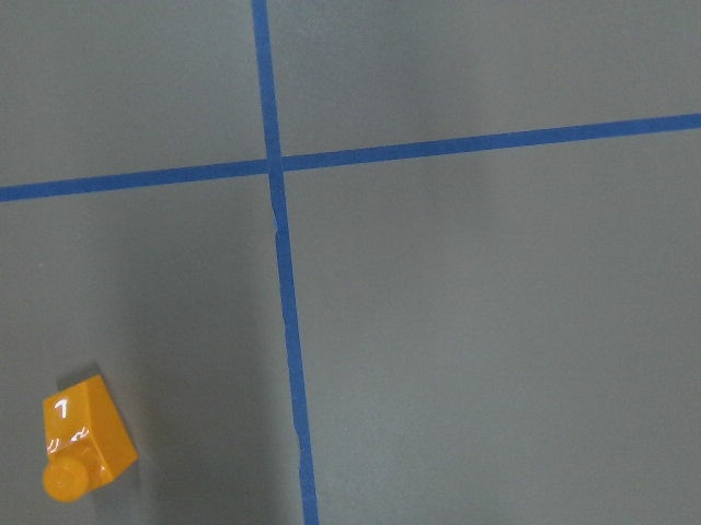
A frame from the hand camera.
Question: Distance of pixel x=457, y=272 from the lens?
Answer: The estimated depth of pixel x=457, y=272 from the camera is 345 mm.

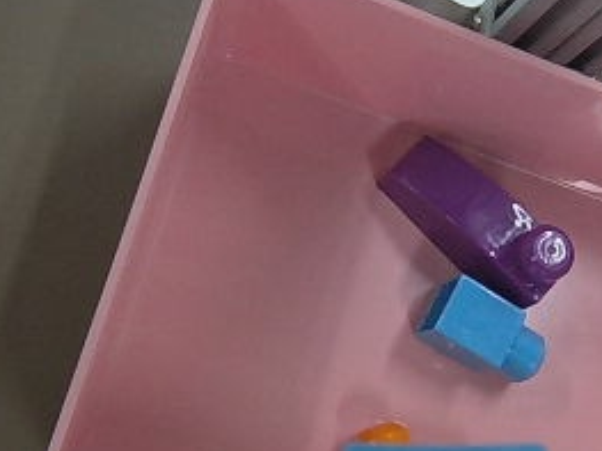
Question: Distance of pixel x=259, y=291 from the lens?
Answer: The estimated depth of pixel x=259, y=291 from the camera is 514 mm.

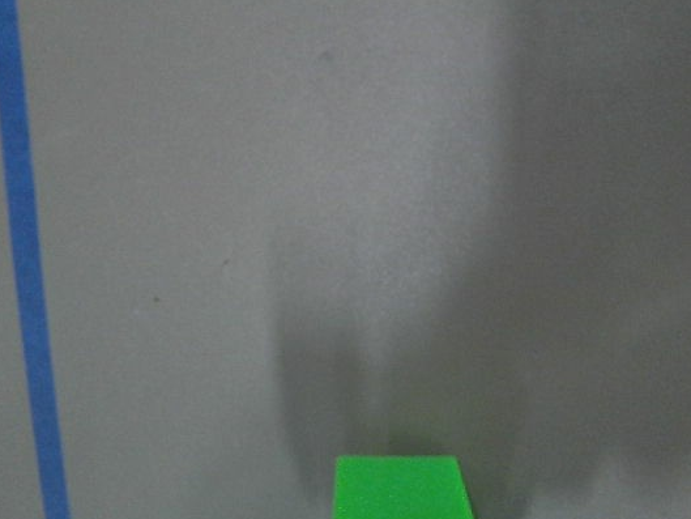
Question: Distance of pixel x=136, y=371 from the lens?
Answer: The estimated depth of pixel x=136, y=371 from the camera is 182 mm.

